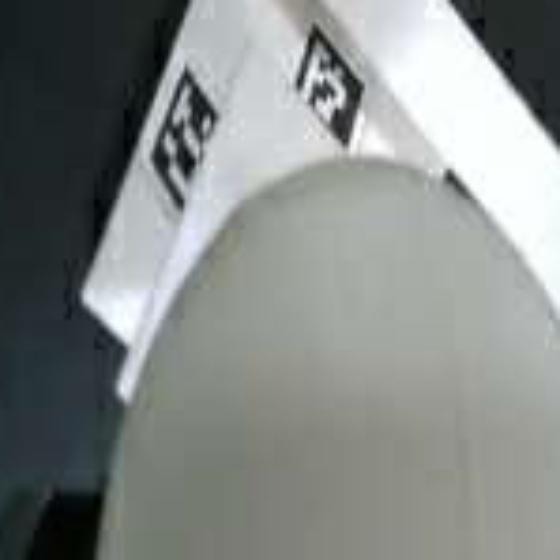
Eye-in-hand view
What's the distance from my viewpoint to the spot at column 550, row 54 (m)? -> around 0.200 metres
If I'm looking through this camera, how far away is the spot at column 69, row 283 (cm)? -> around 20.3 centimetres
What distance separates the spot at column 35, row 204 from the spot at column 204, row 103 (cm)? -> around 6.1 centimetres
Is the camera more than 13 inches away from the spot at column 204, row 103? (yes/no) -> no
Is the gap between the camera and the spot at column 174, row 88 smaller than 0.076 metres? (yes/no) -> no
